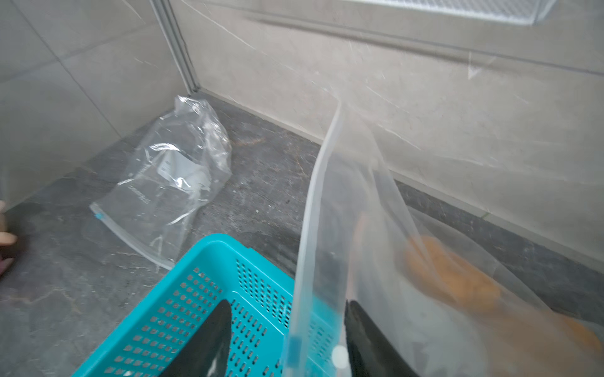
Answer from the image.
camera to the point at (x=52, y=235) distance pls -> 41.7 cm.
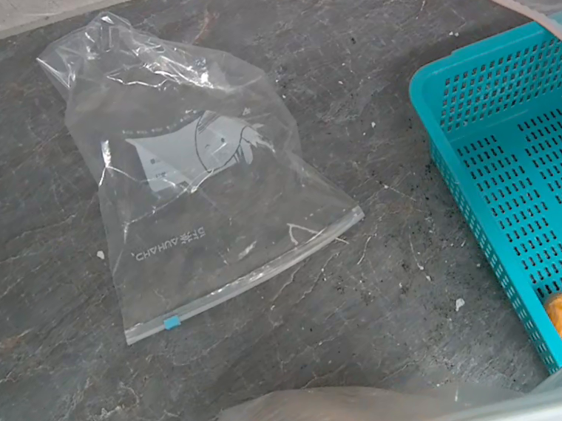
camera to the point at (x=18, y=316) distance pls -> 53.0 cm.
